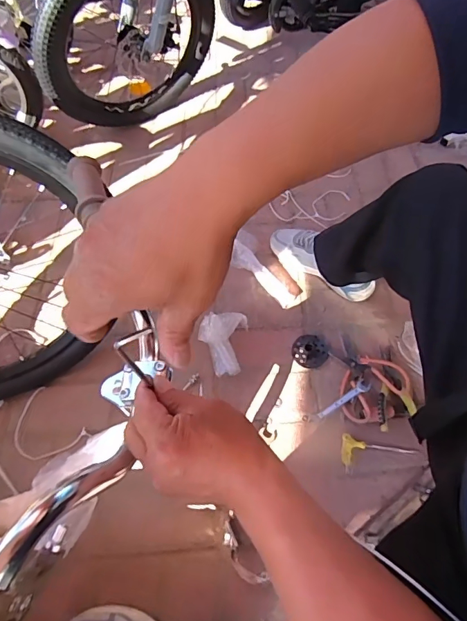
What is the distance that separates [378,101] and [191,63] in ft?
3.853

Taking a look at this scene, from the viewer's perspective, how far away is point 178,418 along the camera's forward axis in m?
0.367

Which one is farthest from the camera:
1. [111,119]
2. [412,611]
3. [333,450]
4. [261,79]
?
[261,79]

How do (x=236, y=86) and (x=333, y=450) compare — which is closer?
(x=333, y=450)

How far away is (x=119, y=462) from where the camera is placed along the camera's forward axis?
37.3cm

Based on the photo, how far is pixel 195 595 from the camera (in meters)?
0.741

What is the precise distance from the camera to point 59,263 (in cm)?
106.1

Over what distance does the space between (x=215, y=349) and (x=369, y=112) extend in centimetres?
67.7

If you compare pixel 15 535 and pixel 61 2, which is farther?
pixel 61 2

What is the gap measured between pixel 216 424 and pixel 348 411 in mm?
547

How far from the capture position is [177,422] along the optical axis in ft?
1.181

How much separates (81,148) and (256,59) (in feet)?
2.291

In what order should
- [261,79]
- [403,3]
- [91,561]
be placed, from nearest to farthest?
1. [403,3]
2. [91,561]
3. [261,79]

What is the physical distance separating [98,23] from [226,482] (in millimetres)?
1837

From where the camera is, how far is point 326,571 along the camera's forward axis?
1.010 ft

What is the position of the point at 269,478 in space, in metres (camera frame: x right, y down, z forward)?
(0.031, 0.130, 0.350)

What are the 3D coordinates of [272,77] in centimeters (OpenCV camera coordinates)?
(14.0, -83.4, 140.9)

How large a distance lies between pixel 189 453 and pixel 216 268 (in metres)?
0.162

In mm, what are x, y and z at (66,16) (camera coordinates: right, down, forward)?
(-363, -644, 890)

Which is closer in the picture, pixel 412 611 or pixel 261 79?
pixel 412 611

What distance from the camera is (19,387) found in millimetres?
876

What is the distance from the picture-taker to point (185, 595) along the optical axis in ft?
2.436

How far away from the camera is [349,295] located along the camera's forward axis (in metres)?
0.950
